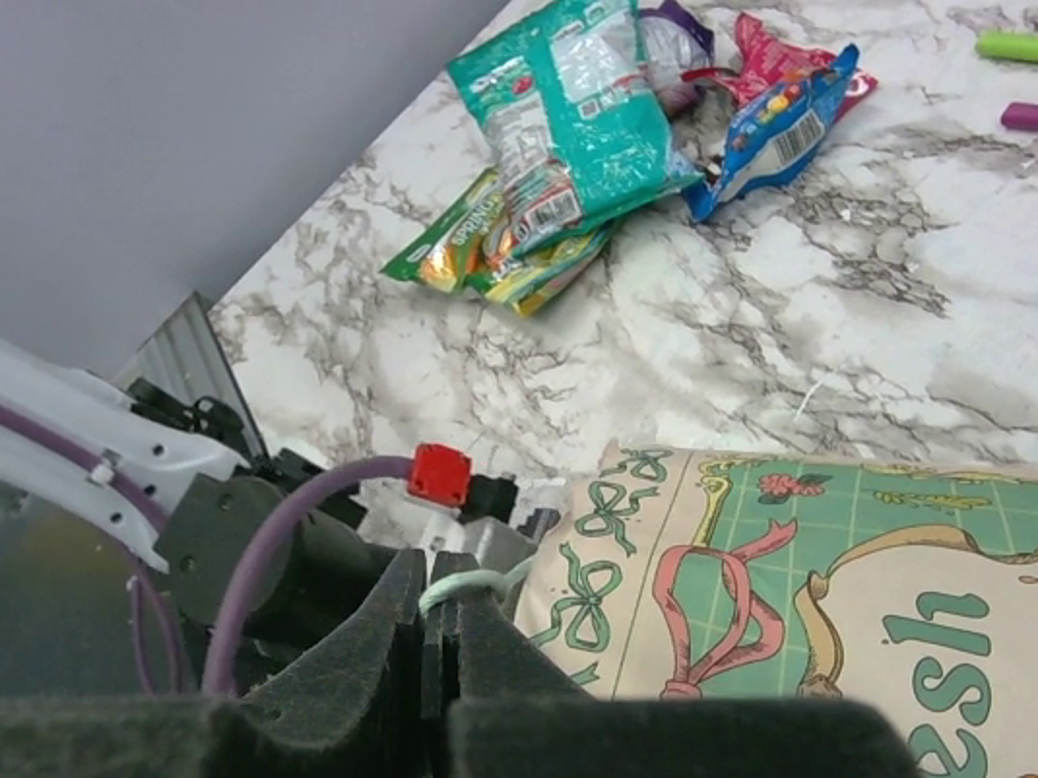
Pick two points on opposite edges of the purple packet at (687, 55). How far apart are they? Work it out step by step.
Physical span ≈ 4.2 cm
Opposite edges: (649, 60), (713, 52)
Span in pixels = sqrt((713 - 649)^2 + (60 - 52)^2) = 64 px
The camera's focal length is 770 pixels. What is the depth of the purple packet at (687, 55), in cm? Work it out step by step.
Depth = focal length * physical span / span in pixels = 770 * 4.2 / 64 = 50.5 cm
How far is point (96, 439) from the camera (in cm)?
31.4
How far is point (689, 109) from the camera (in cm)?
53.5
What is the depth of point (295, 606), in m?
0.273
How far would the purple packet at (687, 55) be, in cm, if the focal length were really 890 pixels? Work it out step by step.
Depth = focal length * physical span / span in pixels = 890 * 4.2 / 64 = 58.4 cm
